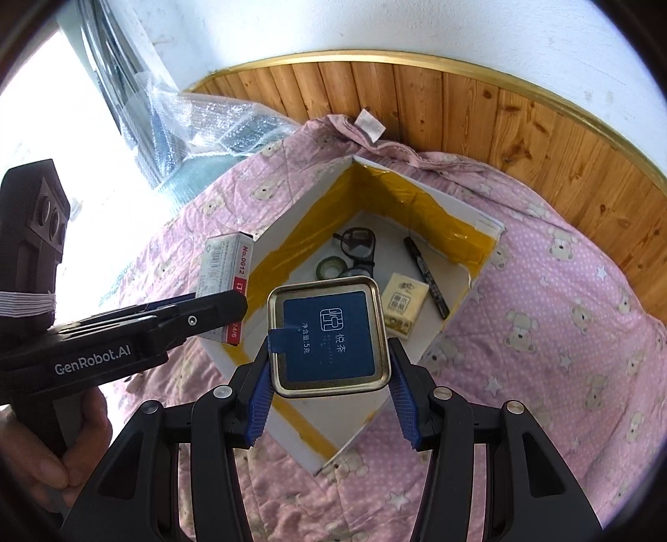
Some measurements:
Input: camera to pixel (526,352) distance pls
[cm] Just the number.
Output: 26.0
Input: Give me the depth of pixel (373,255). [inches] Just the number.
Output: 14.2
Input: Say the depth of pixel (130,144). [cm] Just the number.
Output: 66.8
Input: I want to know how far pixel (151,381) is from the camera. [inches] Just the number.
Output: 14.3
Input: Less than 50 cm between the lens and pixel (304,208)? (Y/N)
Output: Y
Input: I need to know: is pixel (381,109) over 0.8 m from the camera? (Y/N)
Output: N
